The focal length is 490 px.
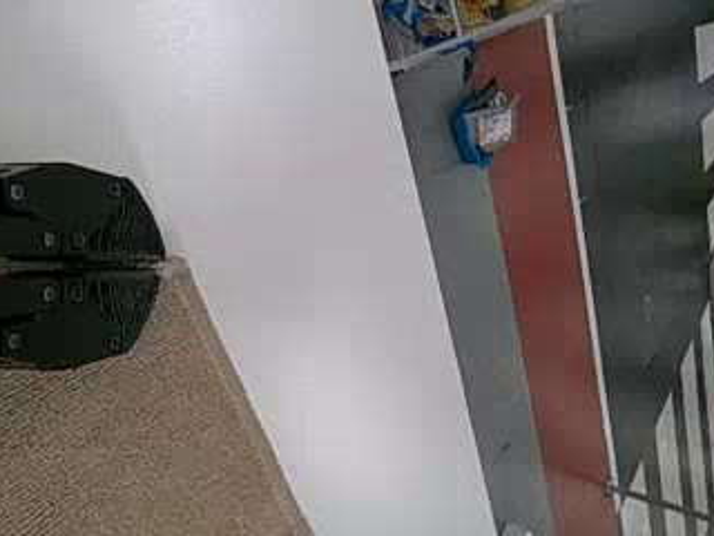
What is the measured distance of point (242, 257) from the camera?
0.767 feet

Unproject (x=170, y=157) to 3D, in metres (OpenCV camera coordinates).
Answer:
(-0.082, -0.049, 0.206)

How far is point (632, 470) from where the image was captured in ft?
11.135

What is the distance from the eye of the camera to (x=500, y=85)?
2.133 meters

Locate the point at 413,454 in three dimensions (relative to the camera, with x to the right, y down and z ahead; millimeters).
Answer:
(38, 128, 334)

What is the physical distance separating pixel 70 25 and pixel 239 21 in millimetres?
81

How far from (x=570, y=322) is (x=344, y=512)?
8.662 feet

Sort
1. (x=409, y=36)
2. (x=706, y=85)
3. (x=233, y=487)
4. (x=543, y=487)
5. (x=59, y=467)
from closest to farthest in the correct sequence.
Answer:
1. (x=59, y=467)
2. (x=233, y=487)
3. (x=409, y=36)
4. (x=543, y=487)
5. (x=706, y=85)

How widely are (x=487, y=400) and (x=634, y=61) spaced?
285.8 centimetres

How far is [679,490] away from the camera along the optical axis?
430.3cm

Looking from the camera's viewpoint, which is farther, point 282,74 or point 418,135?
point 418,135

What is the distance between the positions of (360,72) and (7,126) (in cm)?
19.4

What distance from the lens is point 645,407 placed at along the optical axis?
11.905ft

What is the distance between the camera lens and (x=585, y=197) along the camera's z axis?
2.807 m

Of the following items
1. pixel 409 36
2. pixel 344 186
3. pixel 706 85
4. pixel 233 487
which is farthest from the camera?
pixel 706 85

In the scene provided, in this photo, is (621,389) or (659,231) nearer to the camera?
(621,389)

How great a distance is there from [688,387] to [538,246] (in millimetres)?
3262

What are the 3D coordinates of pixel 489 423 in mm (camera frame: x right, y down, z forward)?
(545, 643, 2040)

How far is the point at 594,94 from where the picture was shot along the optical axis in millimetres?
2934

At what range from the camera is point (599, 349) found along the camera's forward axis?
294.9cm

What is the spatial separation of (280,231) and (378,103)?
11.5 cm

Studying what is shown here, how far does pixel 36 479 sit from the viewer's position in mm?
161

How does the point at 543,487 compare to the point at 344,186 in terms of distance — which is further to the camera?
the point at 543,487
